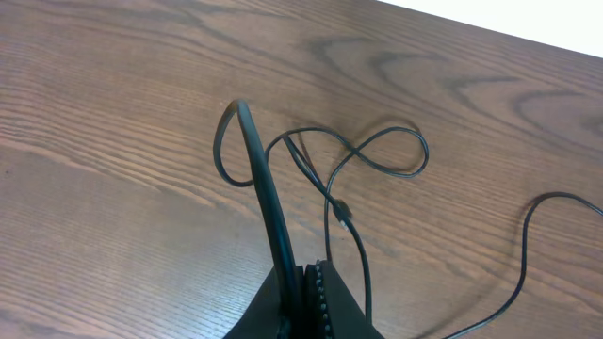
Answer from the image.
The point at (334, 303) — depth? 67 mm
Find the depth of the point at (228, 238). 386 mm
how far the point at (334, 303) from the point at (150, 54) 469 mm
